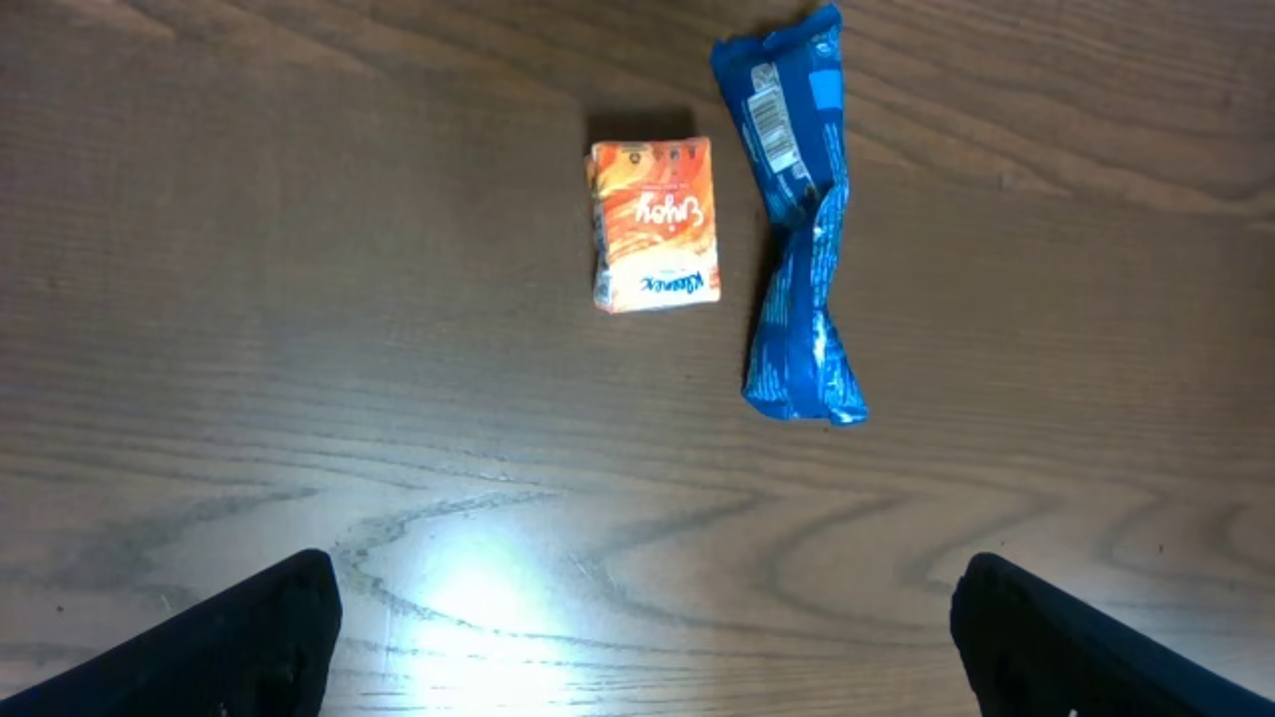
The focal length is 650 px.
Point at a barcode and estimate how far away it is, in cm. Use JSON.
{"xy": [767, 110], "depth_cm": 29.2}
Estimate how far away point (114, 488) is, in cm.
26.6
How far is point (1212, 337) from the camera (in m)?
0.410
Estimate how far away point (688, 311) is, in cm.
32.0
